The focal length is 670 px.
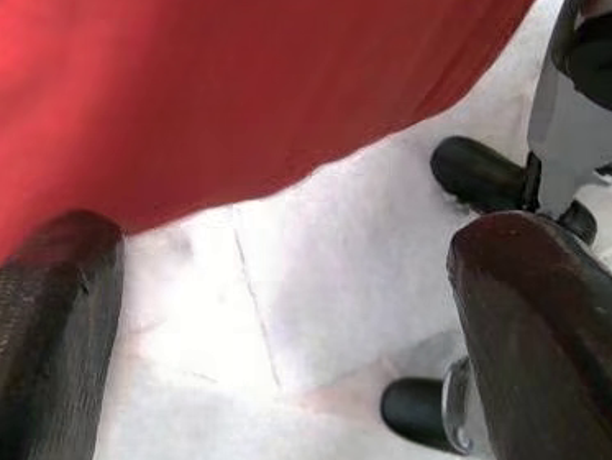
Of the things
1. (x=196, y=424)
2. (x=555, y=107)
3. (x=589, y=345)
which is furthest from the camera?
(x=196, y=424)

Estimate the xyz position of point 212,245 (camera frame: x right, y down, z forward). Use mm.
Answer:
(-107, 17, 741)

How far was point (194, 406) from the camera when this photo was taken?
71.2cm

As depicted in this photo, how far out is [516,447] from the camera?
0.281ft

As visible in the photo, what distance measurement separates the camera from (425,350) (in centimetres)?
70.8

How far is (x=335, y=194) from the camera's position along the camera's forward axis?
0.738 m

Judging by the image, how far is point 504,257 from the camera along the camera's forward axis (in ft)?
0.294

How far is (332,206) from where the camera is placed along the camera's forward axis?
0.736 metres

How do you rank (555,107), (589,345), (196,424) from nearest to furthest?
1. (589,345)
2. (555,107)
3. (196,424)

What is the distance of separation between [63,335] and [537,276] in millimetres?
55

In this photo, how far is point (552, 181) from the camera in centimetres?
58.6

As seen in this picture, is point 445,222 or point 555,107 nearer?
point 555,107

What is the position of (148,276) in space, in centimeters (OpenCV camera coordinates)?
(-18.0, 5.2, 74.0)

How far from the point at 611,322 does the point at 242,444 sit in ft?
2.219

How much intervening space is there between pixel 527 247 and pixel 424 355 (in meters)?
0.638

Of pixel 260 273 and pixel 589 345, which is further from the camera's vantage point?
pixel 260 273

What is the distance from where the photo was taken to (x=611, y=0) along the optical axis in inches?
15.53

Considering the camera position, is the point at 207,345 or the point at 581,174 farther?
the point at 207,345

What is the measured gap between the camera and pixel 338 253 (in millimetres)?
726

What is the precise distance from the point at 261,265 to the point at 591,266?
65.5 centimetres

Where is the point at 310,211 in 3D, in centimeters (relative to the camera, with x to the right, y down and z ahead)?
(0.3, -2.2, 73.7)

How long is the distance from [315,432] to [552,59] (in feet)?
1.437

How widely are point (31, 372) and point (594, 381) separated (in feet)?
0.177
